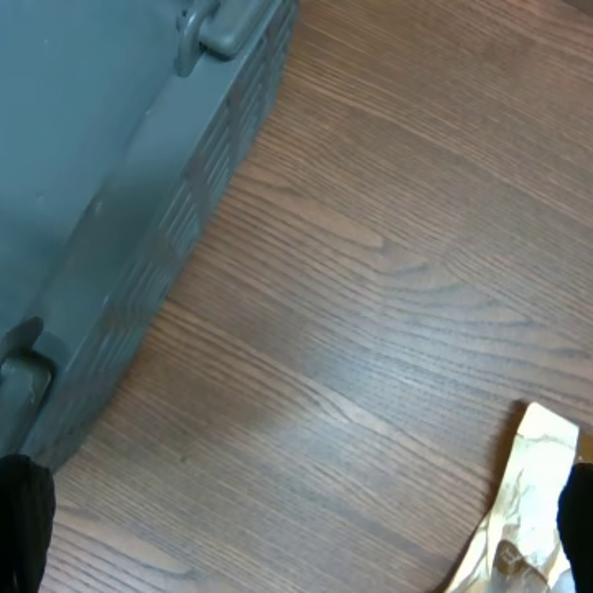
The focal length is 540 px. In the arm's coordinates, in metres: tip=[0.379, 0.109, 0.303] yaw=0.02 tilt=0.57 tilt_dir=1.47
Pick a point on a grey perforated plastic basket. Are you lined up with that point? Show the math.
Grey perforated plastic basket: at (12, 134)
Going straight down, the gripper lands at: (266, 386)
Gap right in the image ≈ -0.191 m
Gap up in the image ≈ 0.183 m
Image right, in the arm's axes = (cos(yaw), sin(yaw)) = (cos(0.02), sin(0.02)) = (1.000, 0.020)
Image up, in the arm's axes = (-sin(yaw), cos(yaw)) = (-0.020, 1.000)
Move = gap right × image right + gap up × image up = -0.191 × (1.000, 0.020) + 0.183 × (-0.020, 1.000) = (-0.195, 0.179) m
Target = tip + move = (0.379, 0.109) + (-0.195, 0.179) = (0.184, 0.288) m
Distance to move = √((-0.195)² + 0.179²) = 0.265 m
Lined up (within 0.02 m)? 0.265 ≥ 0.02, so no
